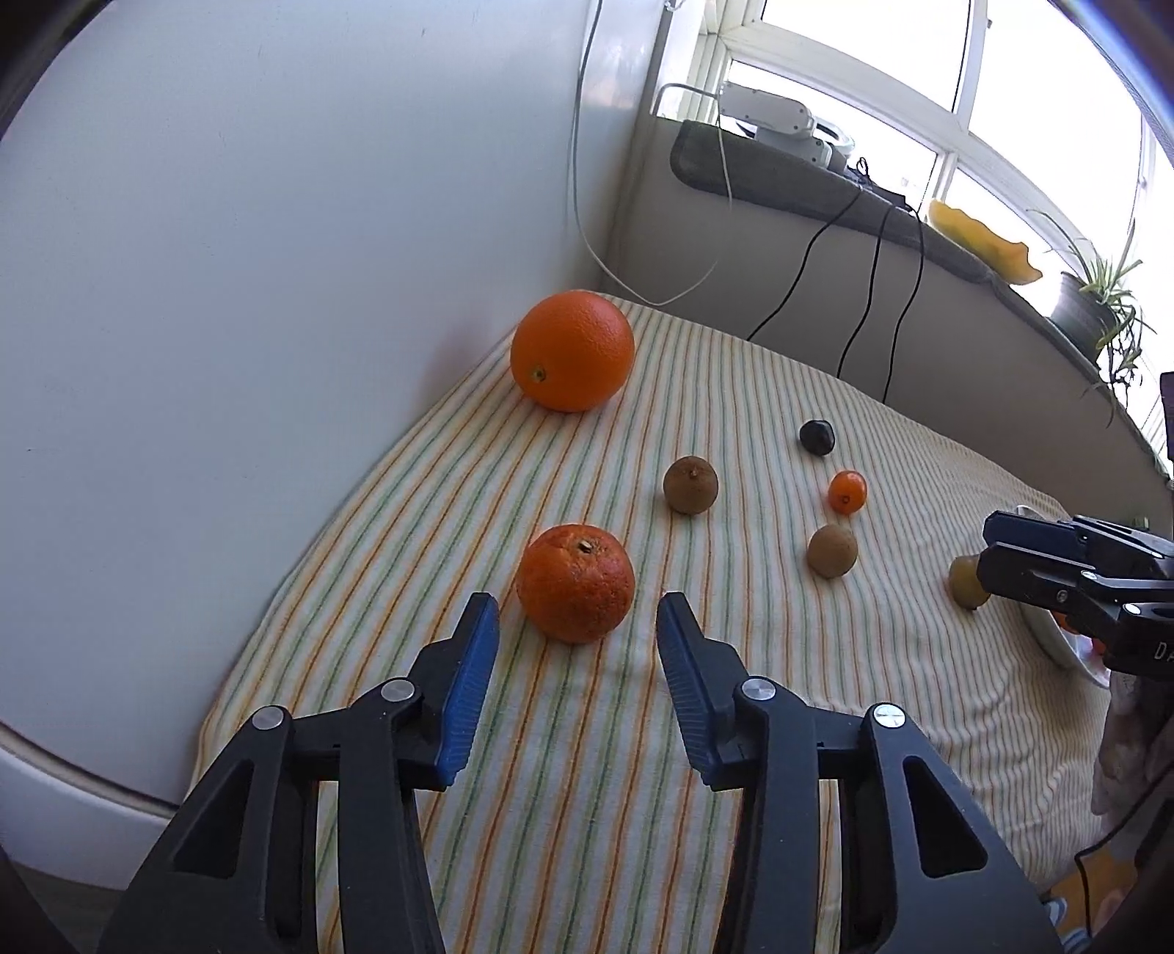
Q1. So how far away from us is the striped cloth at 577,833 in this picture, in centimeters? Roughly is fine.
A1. About 10 cm.

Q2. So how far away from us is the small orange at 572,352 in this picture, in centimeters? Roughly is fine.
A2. About 21 cm.

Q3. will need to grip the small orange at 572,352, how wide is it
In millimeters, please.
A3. About 62 mm.

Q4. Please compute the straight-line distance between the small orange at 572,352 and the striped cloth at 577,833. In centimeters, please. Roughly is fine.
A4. About 20 cm.

